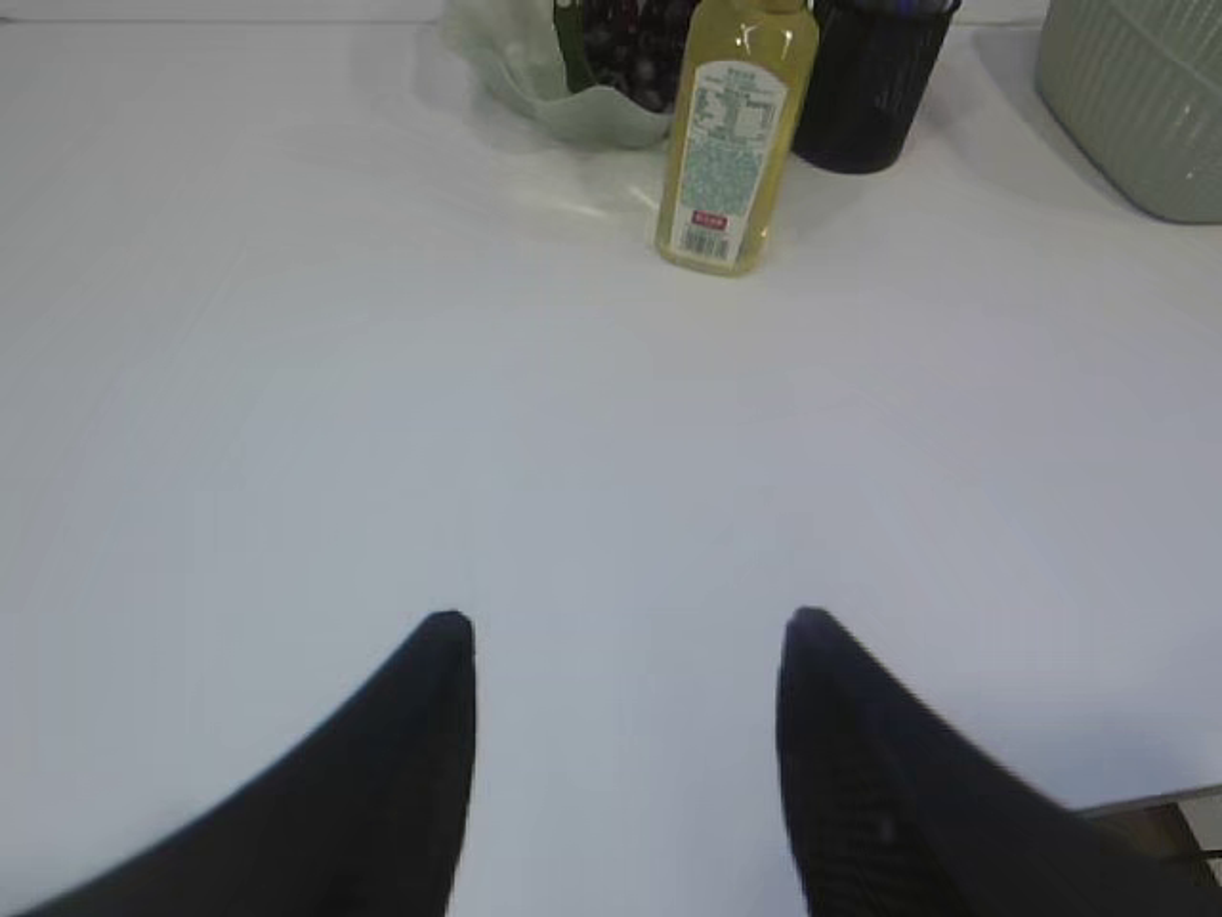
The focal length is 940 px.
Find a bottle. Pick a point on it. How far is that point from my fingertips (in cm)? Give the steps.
Where the fingertips would meet: pixel (629, 674), depth: about 12.0 cm
Bottle: pixel (737, 130), depth: about 45.4 cm
Forward = object depth - fingertip depth = 45.4 - 12.0 = 33.4 cm
Right of the fingertips: about 5.9 cm
Down from the fingertips: about -17.4 cm
Total distance = sqrt(forward^2 + right^2 + down^2) = sqrt(33.4^2 + 5.9^2 + (-17.4)^2) = 38.1 cm
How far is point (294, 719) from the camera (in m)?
0.349
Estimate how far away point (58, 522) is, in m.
0.393
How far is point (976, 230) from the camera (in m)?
0.571
